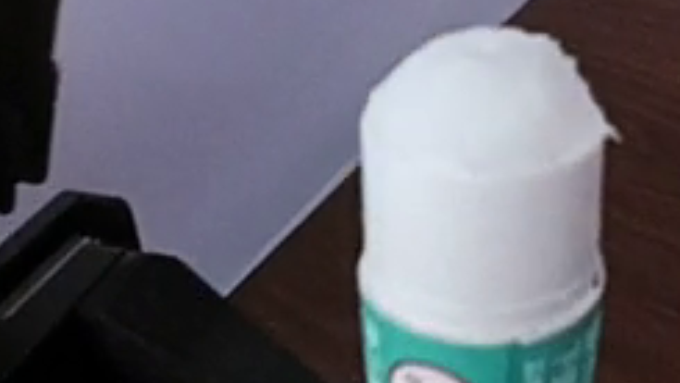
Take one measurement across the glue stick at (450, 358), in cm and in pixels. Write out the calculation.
True size ≈ 2.1 cm
Endpoints: (363, 354), (593, 365)
Apparent size = sqrt((593 - 363)^2 + (365 - 354)^2) = 230 px
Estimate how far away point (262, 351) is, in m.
0.136
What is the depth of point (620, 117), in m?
0.602
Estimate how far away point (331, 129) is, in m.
0.734
